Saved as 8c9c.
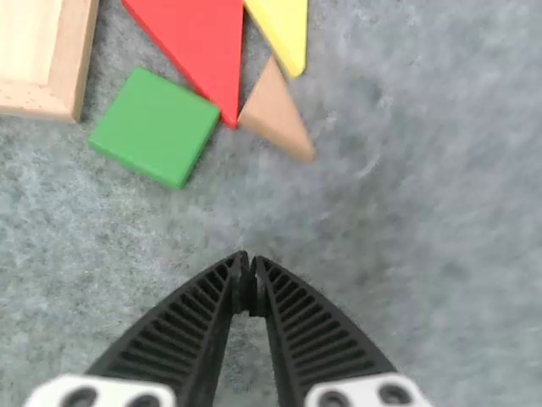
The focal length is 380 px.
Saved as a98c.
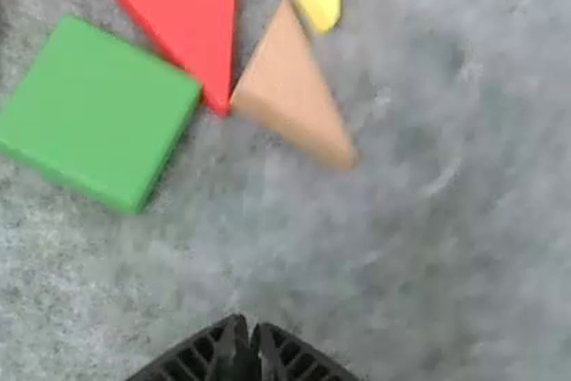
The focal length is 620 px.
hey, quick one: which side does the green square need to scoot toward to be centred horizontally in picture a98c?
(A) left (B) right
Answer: B
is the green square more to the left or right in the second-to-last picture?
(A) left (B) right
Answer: A
